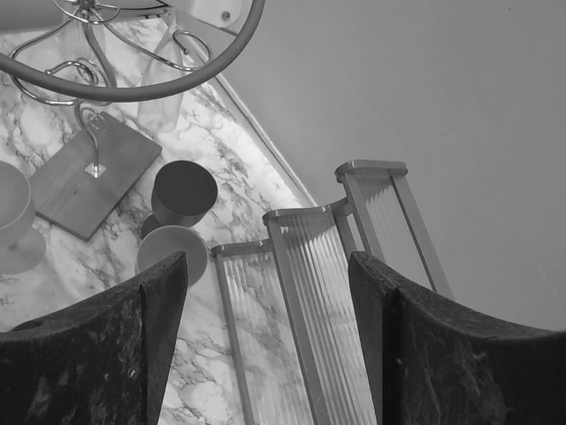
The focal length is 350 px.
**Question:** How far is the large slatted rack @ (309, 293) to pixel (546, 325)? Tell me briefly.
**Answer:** I'd say 38.5 cm.

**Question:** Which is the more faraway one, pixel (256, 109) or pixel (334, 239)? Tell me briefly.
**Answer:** Probably pixel (256, 109).

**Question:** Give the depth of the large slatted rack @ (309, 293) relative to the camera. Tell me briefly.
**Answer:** I'd say 66.3 cm.

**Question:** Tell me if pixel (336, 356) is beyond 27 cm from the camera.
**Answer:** yes

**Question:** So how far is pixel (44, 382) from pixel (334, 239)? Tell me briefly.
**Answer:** Looks like 61.9 cm.

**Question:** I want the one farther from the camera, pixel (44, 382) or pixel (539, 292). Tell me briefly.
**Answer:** Pixel (539, 292) is the farther one.

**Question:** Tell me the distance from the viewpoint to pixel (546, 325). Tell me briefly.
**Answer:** 54.2 cm from the camera.

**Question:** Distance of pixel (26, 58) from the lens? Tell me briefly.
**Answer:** 61.0 cm.

